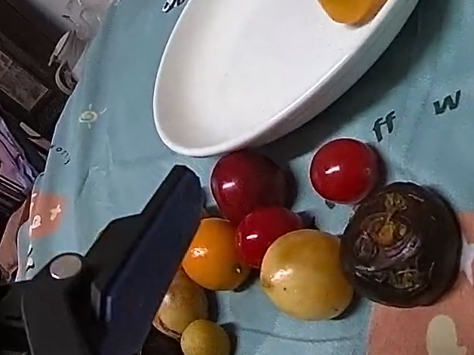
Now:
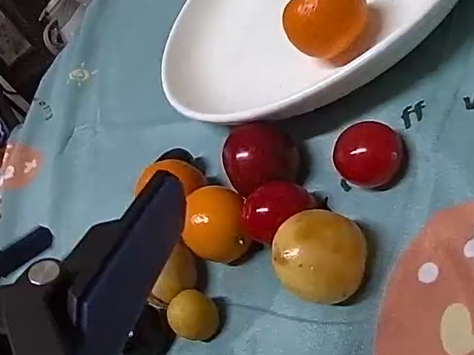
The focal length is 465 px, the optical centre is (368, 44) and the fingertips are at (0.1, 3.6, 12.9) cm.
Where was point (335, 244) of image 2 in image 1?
[316, 262]
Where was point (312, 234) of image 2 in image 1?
[291, 255]
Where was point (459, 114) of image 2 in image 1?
[429, 121]
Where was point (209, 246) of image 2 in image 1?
[210, 276]
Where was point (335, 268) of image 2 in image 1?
[321, 286]
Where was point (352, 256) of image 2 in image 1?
[337, 272]
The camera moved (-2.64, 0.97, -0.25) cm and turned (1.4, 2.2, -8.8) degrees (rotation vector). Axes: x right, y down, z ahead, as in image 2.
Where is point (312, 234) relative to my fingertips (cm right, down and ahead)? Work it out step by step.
Same point in image 1: (291, 255)
Lens distortion: too large to triangulate
Depth by eye ~ 15.7 cm
Right of the camera ~ -2.0 cm
Down from the camera ~ 6.9 cm
From the fingertips = (right, down, depth) - fingertips = (-2.0, 6.9, 15.7) - (0.1, 3.6, 12.9) = (-2.1, 3.3, 2.8) cm
If I closed now, would that point be between the fingertips? no
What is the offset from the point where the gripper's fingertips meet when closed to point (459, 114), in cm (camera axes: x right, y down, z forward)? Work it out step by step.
Same point in image 1: (429, 121)
Lens distortion: small
With the camera's turn undone = (429, 121) rotated by (-1.4, -2.2, 8.8) degrees = (398, 139)
Shift in x = 398 - 459 = -61 px
Pixels from centre = 398 - 368 = 30 px
Depth = (focal length * move right - pixels from centre * move ahead) / shift = (465 * (-2.64) - 30 * (-0.25)) / (-61) = (-1227.6 - (-7.5)) / (-61) = -1220.1 / (-61) = 20.0 cm
Right of the camera = (x - centre x) * depth / focal length = (459 - 368) * 20.0 / 465 = 3.9 cm
Down from the camera = (y - centre y) * depth / focal length = (114 - 44) * 20.0 / 465 = 3.0 cm
From the fingertips = (right, down, depth) - fingertips = (3.9, 3.0, 20.0) - (0.1, 3.6, 12.9) = (3.8, -0.6, 7.1) cm
If I closed now, would that point be between the fingertips? no
